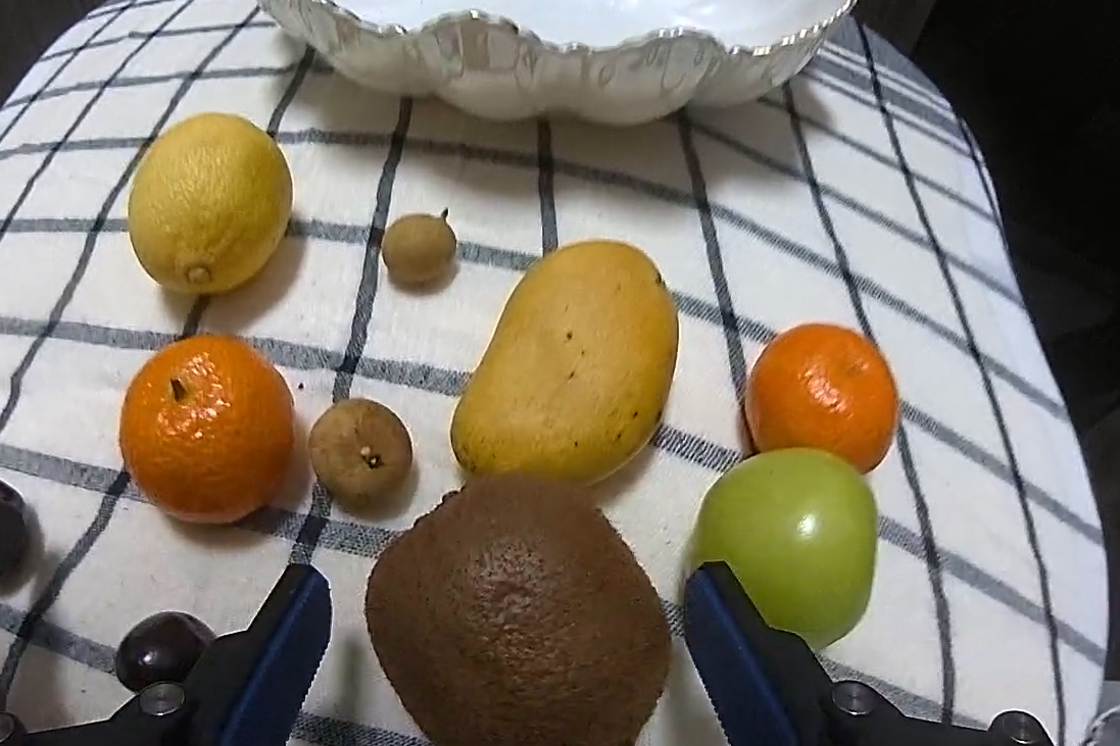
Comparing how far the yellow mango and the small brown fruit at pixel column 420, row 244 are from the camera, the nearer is the yellow mango.
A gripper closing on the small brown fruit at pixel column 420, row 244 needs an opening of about 2.3 cm.
